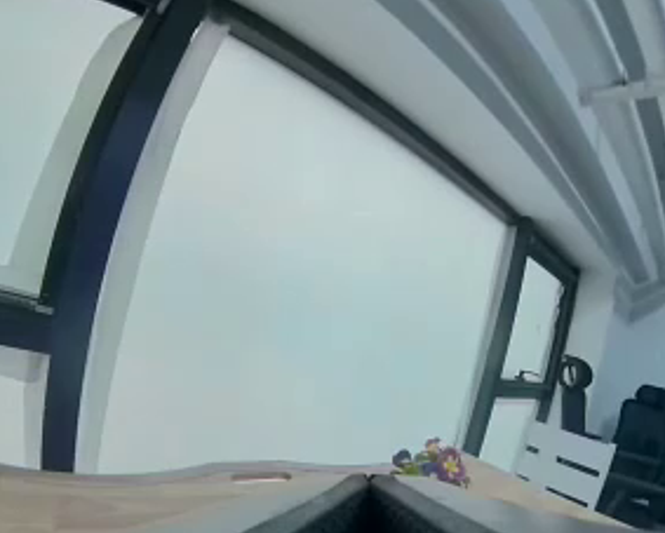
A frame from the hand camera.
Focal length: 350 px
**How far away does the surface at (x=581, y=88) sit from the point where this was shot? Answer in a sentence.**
It's roughly 97.1 cm from the lens.

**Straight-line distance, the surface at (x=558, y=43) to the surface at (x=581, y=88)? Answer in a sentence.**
I get 21.3 cm.

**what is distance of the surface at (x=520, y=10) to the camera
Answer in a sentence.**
The surface at (x=520, y=10) sits about 82.9 cm away.

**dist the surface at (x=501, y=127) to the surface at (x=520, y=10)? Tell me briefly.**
roughly 36.0 cm

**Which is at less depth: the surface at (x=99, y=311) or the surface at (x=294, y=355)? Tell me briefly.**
Going with the surface at (x=99, y=311).

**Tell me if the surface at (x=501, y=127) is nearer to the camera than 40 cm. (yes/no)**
no

